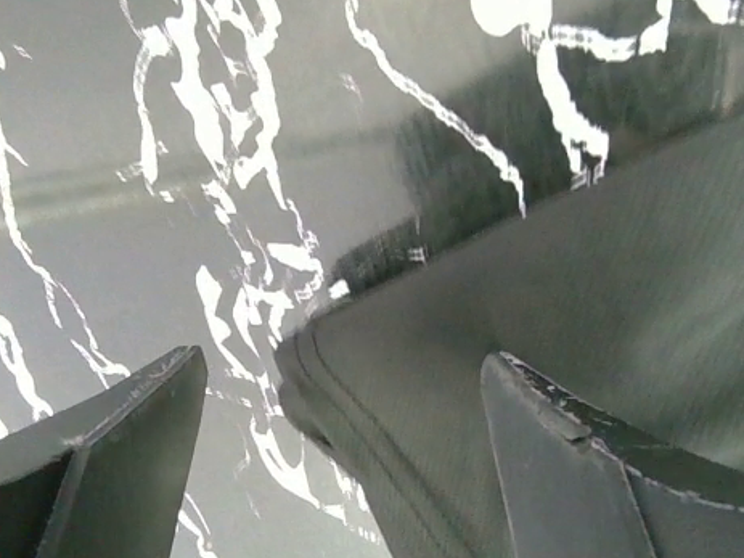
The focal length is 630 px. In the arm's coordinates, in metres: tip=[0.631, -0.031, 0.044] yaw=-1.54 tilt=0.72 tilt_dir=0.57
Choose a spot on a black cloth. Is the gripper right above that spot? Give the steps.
Black cloth: at (682, 290)
Where the gripper would land: (381, 336)
Offset right in the picture ≈ 0.071 m
Offset up in the picture ≈ 0.022 m
Picture right, in the arm's axes = (cos(yaw), sin(yaw)) = (cos(-1.54), sin(-1.54)) = (0.031, -1.000)
Picture up, in the arm's axes = (-sin(yaw), cos(yaw)) = (1.000, 0.031)
Move = offset right × picture right + offset up × picture up = 0.071 × (0.031, -1.000) + 0.022 × (1.000, 0.031) = (0.024, -0.070) m
New position = tip + move = (0.631, -0.031) + (0.024, -0.070) = (0.655, -0.101) m
Length of the move = √(0.024² + (-0.070)²) = 0.074 m
Lined up (within 0.02 m)? 0.074 ≥ 0.02, so no
